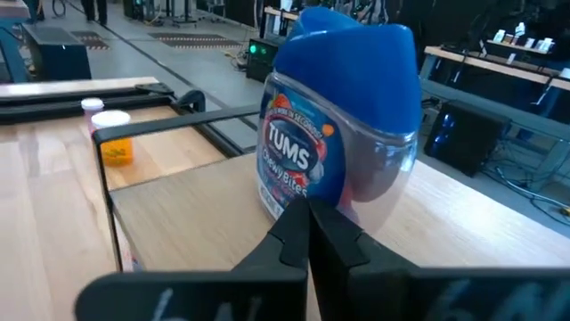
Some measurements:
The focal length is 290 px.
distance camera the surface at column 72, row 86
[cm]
approximately 60.2cm
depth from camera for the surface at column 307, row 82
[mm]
approximately 103mm
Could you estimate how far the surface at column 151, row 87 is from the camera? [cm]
approximately 60.7cm
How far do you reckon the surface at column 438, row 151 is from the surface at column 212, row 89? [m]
approximately 2.279m
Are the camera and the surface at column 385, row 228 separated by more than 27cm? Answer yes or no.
no
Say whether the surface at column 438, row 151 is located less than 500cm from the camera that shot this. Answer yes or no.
yes
